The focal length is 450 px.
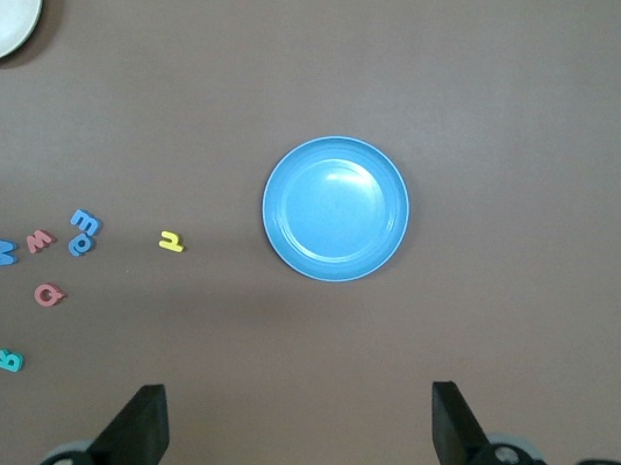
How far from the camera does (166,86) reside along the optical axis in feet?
2.050

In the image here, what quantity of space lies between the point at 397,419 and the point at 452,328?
0.161 meters

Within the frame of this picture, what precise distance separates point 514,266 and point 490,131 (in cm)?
19.5

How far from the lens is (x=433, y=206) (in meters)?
0.625

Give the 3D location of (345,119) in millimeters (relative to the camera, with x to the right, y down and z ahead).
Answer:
(49, -156, 617)

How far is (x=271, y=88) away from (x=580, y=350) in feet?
1.913

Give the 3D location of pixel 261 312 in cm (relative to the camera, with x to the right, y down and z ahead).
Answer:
(-7.1, 11.5, 65.8)

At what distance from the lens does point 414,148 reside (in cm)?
61.7

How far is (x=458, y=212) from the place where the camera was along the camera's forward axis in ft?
2.049

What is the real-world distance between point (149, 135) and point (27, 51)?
202 millimetres

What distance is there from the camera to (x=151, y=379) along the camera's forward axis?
0.680 meters

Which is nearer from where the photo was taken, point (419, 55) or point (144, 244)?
point (419, 55)

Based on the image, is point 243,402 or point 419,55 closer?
point 419,55

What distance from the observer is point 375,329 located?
65.2cm

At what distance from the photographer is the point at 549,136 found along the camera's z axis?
0.605 m

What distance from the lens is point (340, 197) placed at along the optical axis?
625 millimetres

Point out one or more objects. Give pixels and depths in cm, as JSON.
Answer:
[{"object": "blue plate", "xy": [337, 208], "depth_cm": 62.7}]
